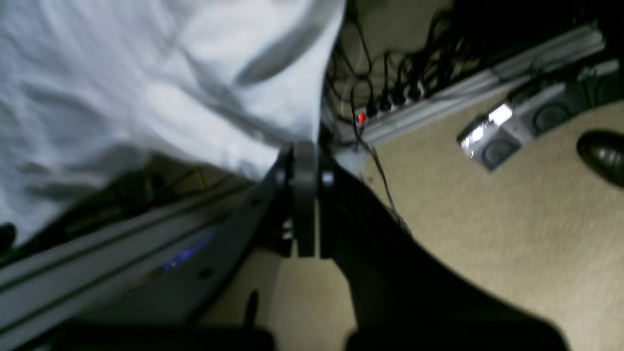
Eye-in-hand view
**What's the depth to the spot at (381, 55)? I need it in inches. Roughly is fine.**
29 in

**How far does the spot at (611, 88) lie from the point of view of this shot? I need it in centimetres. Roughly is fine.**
56 cm

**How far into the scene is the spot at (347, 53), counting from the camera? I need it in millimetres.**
765 mm

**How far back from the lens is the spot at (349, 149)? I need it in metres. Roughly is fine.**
0.81 m

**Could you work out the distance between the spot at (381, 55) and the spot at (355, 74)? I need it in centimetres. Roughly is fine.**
9 cm

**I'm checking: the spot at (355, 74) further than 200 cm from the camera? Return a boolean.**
False

